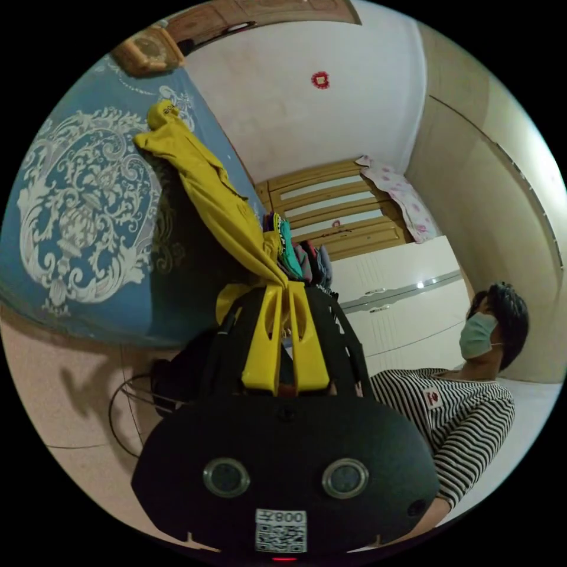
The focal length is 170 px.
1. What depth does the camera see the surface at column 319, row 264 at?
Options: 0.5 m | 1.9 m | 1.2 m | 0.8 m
1.9 m
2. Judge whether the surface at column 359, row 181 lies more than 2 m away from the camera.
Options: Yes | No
Yes
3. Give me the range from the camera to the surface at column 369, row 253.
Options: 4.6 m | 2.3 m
2.3 m
